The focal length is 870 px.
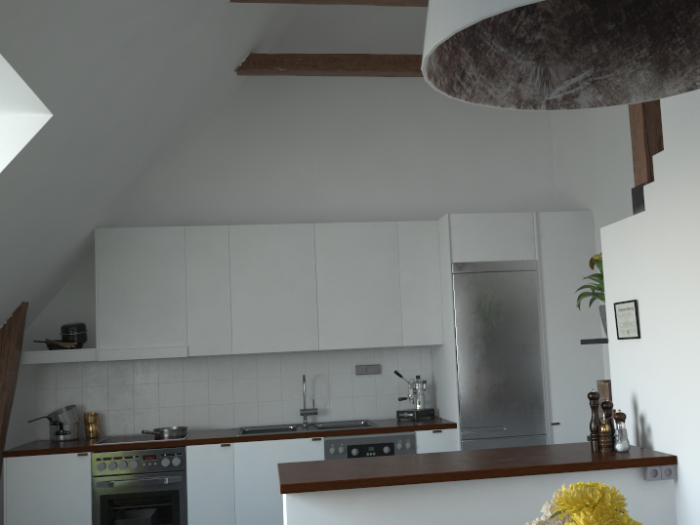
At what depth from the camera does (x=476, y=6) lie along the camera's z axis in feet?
4.69

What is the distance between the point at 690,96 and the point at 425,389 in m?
3.53

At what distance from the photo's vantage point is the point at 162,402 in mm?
6430

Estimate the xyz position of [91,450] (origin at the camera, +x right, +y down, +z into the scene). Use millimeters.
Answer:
(-1642, 1197, 5633)

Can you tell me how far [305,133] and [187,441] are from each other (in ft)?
8.24

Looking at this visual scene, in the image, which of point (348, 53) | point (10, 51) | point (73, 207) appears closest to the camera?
point (10, 51)

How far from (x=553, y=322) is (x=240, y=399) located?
2361 millimetres

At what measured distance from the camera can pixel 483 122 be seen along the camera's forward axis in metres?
6.91

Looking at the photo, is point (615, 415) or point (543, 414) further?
point (543, 414)

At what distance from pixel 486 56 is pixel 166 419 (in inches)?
199

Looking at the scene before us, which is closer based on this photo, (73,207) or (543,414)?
(73,207)

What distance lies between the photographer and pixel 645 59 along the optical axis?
6.27 feet

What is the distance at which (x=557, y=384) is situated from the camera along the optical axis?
5969 millimetres

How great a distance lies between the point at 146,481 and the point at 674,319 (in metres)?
3.52

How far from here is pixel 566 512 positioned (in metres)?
1.58

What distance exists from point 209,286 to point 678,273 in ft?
11.4

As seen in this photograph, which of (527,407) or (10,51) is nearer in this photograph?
(10,51)

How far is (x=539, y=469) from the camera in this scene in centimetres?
355

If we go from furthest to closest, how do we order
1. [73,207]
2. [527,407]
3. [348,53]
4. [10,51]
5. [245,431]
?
[348,53]
[245,431]
[527,407]
[73,207]
[10,51]

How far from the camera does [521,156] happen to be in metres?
6.91

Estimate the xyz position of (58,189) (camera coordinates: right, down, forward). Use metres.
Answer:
(-1.60, -0.40, 4.89)

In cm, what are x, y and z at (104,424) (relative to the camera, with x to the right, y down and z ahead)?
(-176, 117, 637)

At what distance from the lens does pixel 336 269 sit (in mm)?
6198
